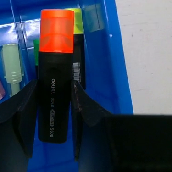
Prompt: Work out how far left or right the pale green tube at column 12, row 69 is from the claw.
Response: Left: 54 millimetres.

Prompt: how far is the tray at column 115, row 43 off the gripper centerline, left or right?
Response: Right: 54 millimetres.

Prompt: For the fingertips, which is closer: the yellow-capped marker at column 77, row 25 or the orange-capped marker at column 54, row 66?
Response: The orange-capped marker.

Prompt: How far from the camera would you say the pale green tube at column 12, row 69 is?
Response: About 218 millimetres.

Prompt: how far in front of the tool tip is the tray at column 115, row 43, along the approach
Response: About 36 millimetres.

